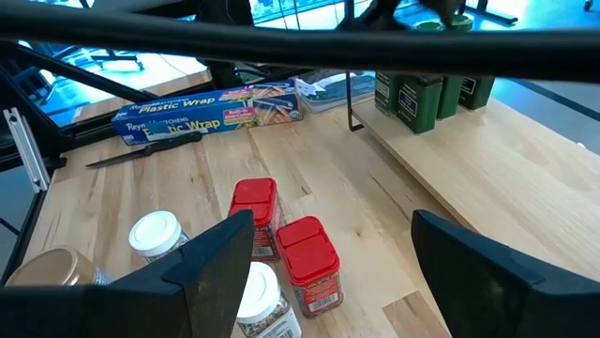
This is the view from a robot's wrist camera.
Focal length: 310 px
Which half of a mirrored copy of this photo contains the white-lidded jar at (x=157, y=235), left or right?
right
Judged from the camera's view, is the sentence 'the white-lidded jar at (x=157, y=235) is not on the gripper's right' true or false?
true
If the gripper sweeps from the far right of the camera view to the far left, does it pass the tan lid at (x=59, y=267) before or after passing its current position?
after
